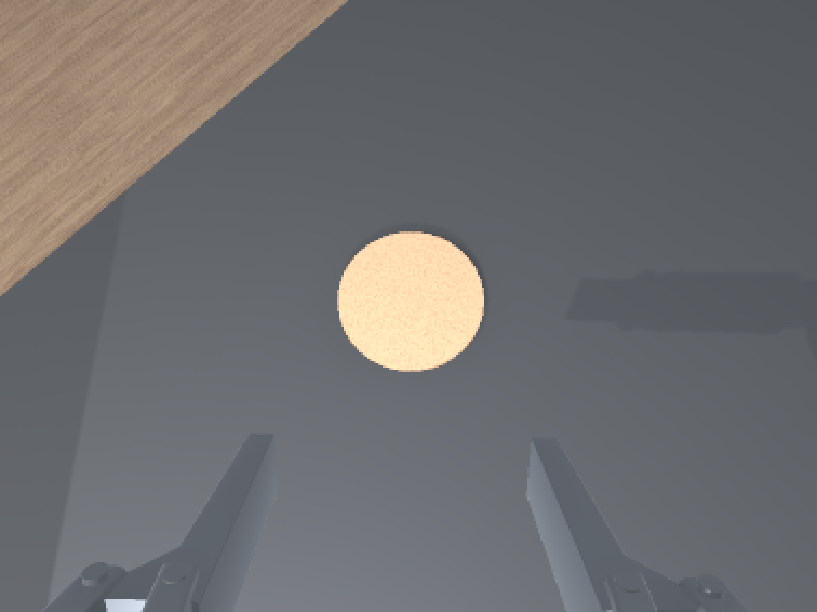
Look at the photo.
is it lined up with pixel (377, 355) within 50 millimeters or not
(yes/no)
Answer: yes
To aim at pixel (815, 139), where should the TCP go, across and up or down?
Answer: right by 269 millimeters, up by 91 millimeters
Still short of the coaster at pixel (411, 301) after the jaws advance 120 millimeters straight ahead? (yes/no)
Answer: yes
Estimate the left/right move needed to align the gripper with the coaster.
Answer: right by 5 millimeters
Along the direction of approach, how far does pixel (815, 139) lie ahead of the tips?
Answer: 247 millimeters
